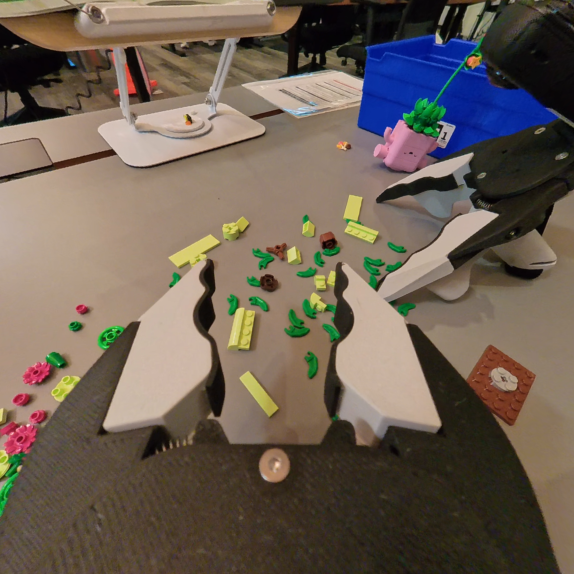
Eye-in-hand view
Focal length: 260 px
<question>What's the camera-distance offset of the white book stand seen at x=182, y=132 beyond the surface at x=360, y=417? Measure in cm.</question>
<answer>Approx. 32.1 centimetres</answer>
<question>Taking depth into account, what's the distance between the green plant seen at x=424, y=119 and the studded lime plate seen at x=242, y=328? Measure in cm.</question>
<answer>Approx. 33.1 centimetres</answer>
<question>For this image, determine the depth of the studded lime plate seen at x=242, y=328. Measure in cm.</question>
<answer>Approx. 19.2 centimetres</answer>
